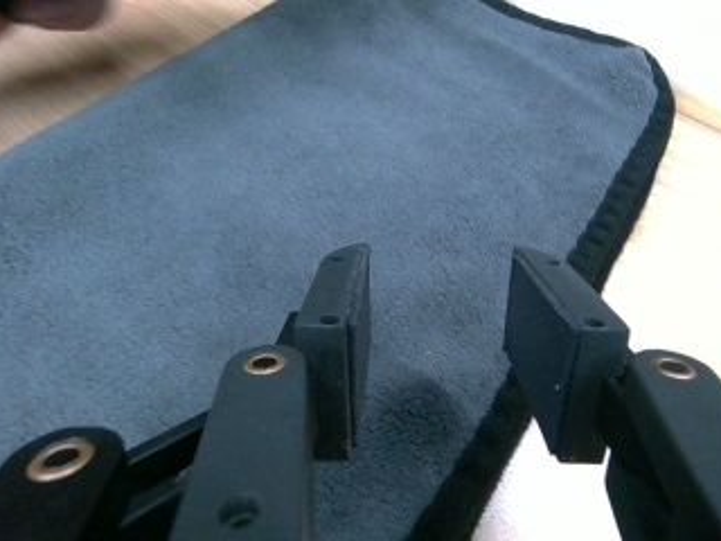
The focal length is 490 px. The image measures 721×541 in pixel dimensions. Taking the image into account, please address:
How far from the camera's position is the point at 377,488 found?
103 millimetres

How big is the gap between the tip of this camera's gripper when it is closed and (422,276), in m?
0.048

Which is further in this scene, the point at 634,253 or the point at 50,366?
the point at 634,253

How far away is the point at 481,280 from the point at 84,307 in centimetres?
12.1

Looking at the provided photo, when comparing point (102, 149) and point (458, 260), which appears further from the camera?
point (102, 149)

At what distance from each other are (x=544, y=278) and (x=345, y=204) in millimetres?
102

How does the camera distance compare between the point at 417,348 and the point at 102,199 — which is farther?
the point at 102,199

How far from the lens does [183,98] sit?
21.6 cm

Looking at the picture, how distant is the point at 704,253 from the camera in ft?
0.549

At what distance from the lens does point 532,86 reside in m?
0.214

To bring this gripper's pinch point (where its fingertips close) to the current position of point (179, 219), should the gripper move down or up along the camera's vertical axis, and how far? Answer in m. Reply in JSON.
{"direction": "up", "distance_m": 0.024}

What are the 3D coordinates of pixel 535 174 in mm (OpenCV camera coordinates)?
(68, -37, 186)

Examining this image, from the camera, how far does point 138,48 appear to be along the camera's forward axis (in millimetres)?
252

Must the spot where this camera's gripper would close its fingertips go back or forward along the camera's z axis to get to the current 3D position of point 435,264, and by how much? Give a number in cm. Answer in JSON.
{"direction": "forward", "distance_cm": 5.0}

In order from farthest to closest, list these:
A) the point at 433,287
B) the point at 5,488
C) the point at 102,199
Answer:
the point at 102,199
the point at 433,287
the point at 5,488

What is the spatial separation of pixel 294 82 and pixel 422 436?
17.0 centimetres

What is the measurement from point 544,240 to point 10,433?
16.1 cm

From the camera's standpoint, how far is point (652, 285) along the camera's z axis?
160mm

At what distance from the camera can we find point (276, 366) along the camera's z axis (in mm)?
70

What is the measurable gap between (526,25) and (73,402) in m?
0.242

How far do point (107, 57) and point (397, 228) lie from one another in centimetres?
17.9

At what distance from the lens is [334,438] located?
0.260 feet

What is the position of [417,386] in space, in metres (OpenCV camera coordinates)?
(0.015, 0.030, 0.124)

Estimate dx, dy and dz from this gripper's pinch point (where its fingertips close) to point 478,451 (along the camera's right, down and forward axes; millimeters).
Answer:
(10, 36, 1)

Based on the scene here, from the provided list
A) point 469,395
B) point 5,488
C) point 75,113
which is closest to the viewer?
point 5,488

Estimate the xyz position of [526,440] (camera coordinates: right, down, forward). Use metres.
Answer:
(0.045, 0.046, 0.128)

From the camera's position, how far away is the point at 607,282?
6.31 inches
